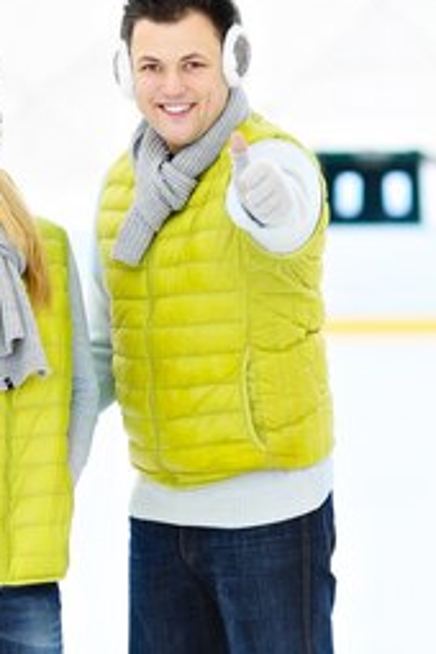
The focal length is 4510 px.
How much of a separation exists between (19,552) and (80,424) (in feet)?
1.16

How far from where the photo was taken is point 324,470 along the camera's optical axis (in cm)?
863

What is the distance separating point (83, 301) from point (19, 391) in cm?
47

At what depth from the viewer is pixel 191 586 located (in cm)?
870

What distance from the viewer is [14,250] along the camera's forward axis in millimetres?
7999

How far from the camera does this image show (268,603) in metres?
8.41

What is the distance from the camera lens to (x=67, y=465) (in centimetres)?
828

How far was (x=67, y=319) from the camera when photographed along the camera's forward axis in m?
8.21

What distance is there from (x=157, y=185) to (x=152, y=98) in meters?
0.18

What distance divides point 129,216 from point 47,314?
0.33 meters

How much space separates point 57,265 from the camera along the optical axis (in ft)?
27.0

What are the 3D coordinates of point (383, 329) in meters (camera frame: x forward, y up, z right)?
(43.96, -0.03, 1.61)

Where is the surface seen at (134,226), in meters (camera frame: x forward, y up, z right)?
(8.34, 0.18, -0.15)

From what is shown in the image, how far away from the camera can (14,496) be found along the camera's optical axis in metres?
8.09

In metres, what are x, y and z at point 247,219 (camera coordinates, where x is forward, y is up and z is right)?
(7.95, 0.19, 0.05)

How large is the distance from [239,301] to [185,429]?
307mm

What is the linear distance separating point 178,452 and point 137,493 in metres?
0.41

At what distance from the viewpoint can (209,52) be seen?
8.34 metres
